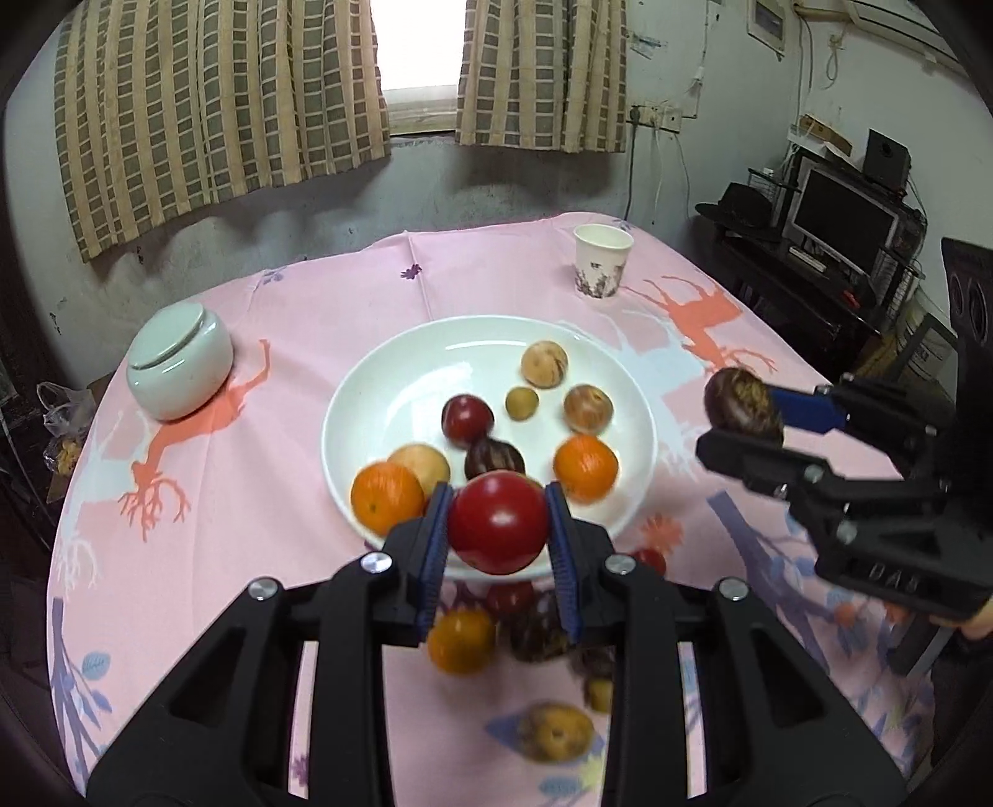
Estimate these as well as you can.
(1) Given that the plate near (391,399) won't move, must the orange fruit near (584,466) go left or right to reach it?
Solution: left
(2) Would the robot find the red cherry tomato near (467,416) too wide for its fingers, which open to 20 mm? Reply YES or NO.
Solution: YES
